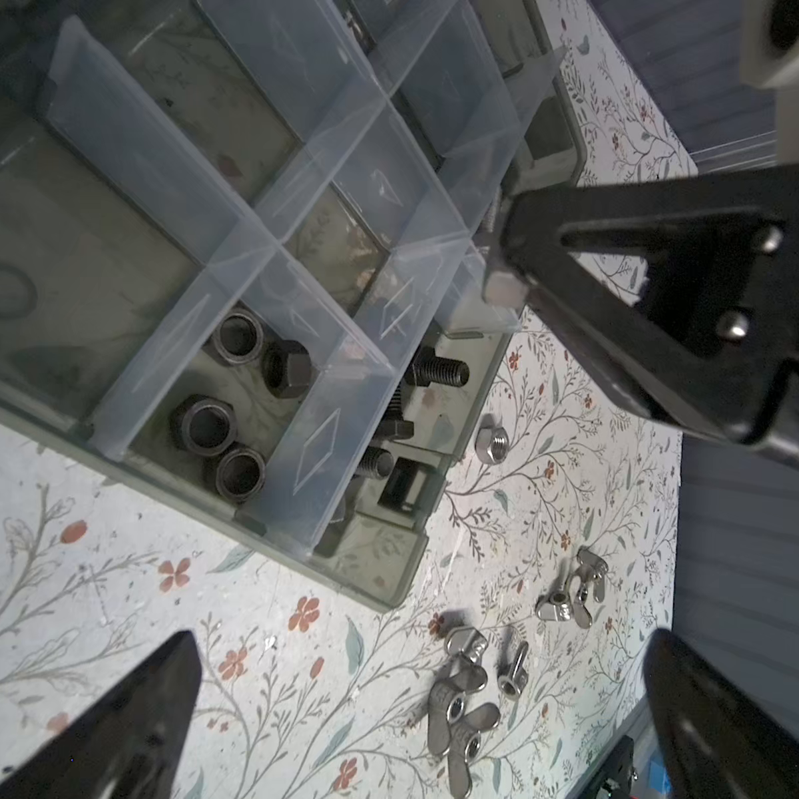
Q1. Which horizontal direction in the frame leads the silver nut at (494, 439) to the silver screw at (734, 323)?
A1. Right

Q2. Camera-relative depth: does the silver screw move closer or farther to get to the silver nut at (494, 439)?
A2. Farther

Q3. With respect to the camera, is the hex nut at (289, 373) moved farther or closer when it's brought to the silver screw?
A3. Closer

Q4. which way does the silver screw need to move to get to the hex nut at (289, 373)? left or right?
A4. Left

